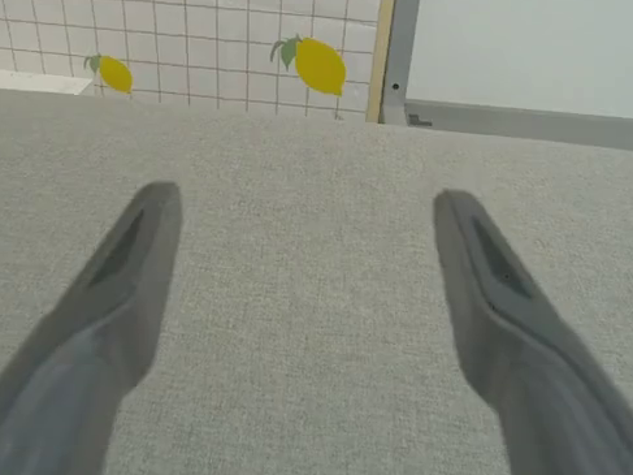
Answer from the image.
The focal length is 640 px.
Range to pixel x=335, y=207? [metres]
0.390 metres
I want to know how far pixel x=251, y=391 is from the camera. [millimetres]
281 millimetres
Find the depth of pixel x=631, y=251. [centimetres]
38.5 centimetres
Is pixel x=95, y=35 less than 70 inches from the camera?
yes
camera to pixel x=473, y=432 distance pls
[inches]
10.9 inches
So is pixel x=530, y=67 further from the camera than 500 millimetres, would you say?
yes
